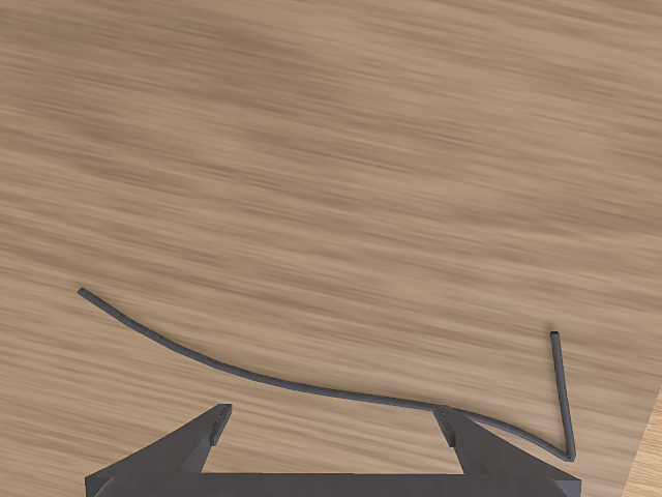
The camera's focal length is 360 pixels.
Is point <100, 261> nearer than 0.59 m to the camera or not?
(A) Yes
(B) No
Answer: A
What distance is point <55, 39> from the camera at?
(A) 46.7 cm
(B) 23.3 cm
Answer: B
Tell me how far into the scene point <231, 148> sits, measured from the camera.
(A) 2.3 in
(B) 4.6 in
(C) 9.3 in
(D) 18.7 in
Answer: C
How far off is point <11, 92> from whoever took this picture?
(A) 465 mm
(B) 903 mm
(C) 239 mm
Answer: C
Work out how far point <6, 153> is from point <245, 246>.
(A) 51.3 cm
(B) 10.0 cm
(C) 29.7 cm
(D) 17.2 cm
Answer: D
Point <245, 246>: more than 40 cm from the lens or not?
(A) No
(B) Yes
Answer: A
